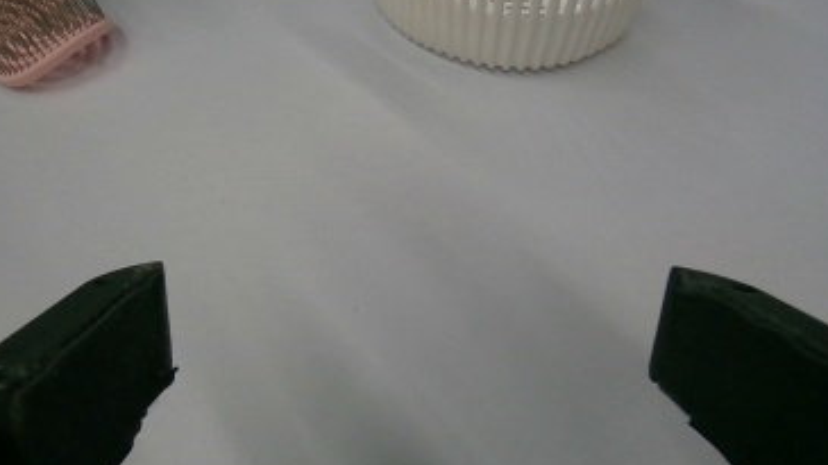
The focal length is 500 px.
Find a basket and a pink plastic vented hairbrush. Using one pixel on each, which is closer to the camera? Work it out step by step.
Basket: pixel (502, 19), depth ≈ 22.2 cm
Pink plastic vented hairbrush: pixel (12, 19), depth ≈ 29.2 cm
Compare the depths: 22.2 < 29.2
Answer: basket
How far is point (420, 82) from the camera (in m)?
0.248
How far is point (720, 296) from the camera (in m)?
0.075
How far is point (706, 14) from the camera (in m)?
0.260
